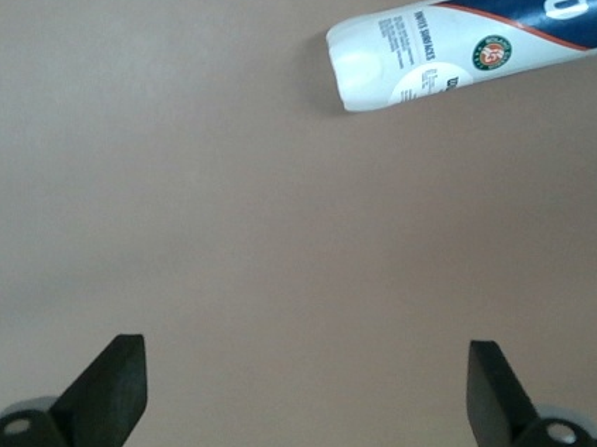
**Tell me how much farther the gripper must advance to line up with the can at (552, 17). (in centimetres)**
25.2 centimetres

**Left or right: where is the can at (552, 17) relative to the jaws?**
Right

